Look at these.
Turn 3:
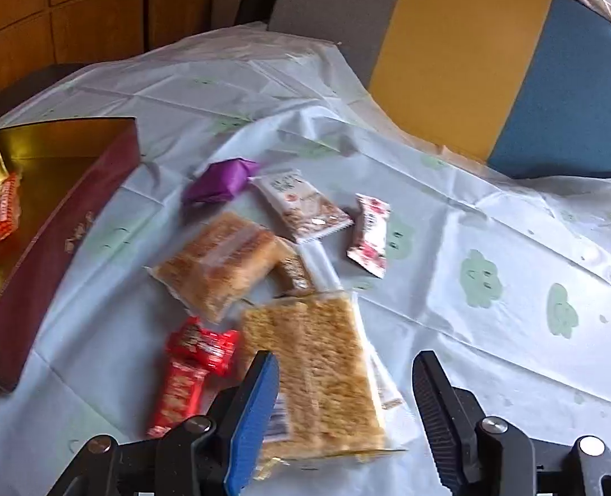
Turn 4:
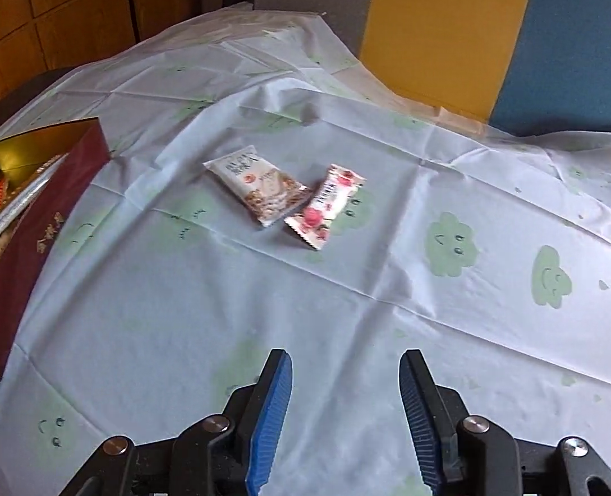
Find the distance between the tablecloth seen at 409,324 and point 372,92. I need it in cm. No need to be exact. 63
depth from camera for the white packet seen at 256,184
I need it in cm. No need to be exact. 28
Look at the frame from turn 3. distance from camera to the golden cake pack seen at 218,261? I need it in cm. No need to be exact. 22
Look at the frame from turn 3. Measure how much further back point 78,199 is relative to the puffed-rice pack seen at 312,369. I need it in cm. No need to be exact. 5
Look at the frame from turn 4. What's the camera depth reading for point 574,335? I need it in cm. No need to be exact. 21
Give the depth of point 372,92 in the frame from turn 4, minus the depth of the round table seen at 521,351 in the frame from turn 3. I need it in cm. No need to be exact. 47
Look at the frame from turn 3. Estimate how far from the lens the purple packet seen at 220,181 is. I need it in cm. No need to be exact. 29
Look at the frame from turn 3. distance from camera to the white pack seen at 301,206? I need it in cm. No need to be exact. 29
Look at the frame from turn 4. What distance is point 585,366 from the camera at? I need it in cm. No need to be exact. 19
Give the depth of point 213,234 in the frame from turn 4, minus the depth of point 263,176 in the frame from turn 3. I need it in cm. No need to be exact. -5
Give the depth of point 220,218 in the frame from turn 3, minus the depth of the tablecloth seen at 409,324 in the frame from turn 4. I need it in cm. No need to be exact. 4
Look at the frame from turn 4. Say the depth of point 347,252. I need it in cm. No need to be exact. 26
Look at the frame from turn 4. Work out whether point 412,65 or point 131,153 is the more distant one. point 412,65
